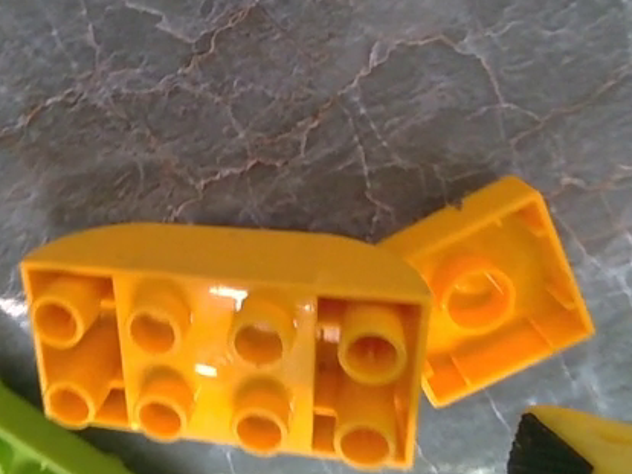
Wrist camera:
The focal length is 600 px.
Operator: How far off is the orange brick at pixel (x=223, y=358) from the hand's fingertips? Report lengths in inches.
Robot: 0.5 inches
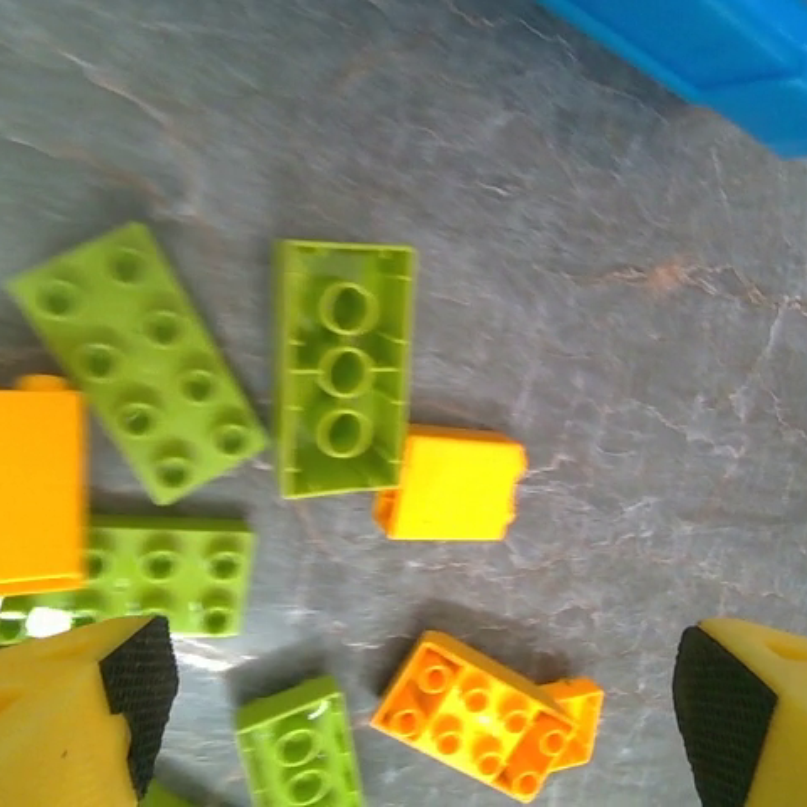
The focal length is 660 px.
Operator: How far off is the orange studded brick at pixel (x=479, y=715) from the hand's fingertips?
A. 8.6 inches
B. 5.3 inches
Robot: B
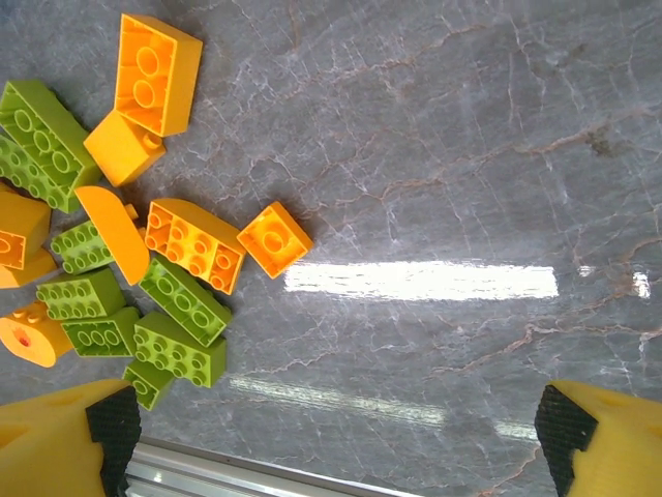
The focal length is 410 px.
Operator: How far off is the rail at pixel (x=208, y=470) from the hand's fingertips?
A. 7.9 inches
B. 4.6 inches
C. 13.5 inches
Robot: C
